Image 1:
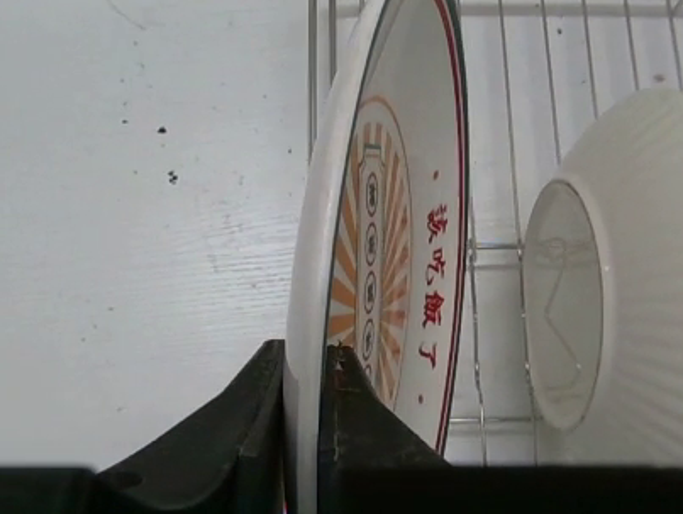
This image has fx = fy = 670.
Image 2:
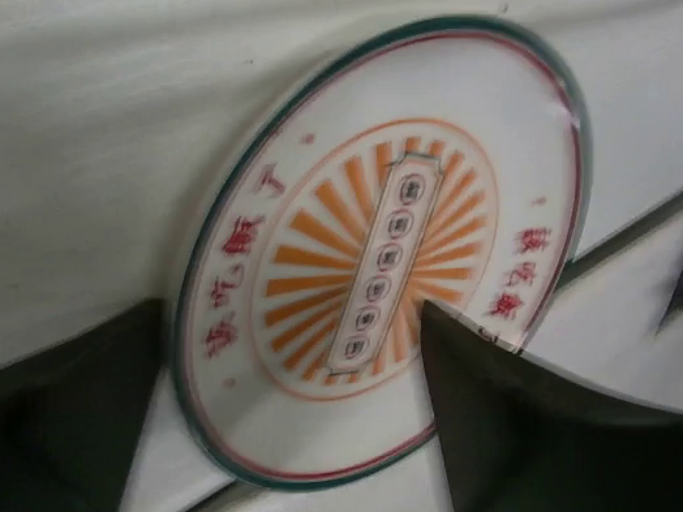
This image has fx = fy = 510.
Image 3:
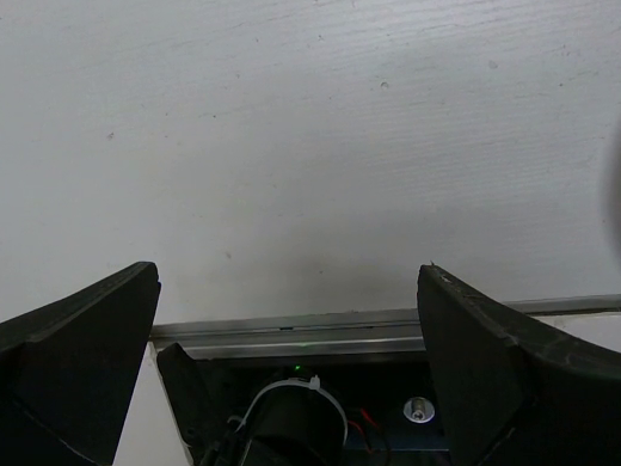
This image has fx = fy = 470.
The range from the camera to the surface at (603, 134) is 23.3 centimetres.
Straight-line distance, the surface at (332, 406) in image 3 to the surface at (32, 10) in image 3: 30.2 centimetres.
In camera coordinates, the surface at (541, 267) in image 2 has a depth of 23.8 centimetres.
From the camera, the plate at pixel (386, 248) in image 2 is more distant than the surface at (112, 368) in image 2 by 7.9 centimetres.
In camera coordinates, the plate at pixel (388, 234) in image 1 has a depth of 20.5 centimetres.
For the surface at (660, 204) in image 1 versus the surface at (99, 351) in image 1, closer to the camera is the surface at (660, 204) in image 1.
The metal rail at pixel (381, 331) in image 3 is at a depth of 29.6 centimetres.
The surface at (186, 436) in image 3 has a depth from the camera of 35.4 centimetres.
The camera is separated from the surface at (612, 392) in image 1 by 27.6 centimetres.
